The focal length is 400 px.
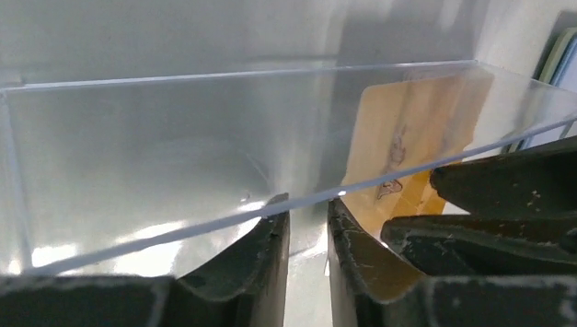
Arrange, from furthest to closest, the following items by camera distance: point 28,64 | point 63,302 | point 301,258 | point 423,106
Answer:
point 301,258
point 423,106
point 28,64
point 63,302

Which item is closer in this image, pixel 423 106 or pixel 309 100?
pixel 309 100

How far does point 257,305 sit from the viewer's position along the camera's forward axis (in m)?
0.062

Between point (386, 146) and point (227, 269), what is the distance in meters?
0.097

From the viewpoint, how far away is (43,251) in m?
0.113

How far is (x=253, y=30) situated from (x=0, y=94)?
64 mm

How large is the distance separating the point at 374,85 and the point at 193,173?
77 mm

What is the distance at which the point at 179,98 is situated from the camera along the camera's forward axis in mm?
114

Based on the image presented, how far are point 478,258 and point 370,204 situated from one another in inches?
1.98

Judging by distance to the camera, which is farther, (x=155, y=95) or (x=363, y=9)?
(x=363, y=9)

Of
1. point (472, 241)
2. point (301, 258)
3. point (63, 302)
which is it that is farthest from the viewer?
point (301, 258)

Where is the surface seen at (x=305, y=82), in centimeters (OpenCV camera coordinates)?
(0.6, -2.8, 13.6)

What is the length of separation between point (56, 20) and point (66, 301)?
77 mm

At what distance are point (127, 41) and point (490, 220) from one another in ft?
0.388

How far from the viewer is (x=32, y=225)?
0.107 m

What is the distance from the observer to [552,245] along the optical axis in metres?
0.101

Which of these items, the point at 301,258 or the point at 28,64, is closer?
the point at 28,64

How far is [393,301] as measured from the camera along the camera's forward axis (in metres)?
0.042

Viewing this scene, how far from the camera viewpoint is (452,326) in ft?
0.101

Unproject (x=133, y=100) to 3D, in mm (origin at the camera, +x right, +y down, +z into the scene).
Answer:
(-41, -17, 107)

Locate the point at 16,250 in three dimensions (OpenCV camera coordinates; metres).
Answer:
(-0.072, 0.023, 0.108)

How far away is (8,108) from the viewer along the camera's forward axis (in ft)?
0.301

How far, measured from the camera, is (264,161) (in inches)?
5.64
